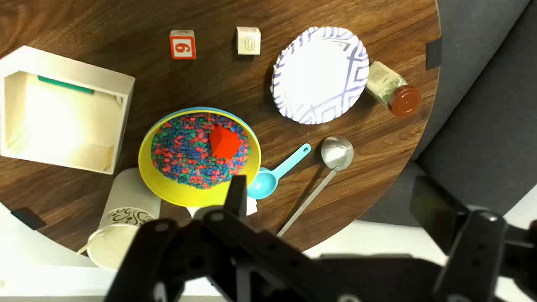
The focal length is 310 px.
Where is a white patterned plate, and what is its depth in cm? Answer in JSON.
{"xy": [321, 67], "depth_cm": 47.9}
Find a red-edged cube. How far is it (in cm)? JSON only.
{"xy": [181, 37], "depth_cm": 39.3}
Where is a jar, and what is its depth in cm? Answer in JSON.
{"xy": [396, 95], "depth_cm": 42.7}
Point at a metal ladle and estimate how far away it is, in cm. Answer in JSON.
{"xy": [336, 148], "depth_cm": 54.3}
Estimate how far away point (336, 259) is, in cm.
9.4
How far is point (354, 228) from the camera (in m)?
1.597
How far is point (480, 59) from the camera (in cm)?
127.5
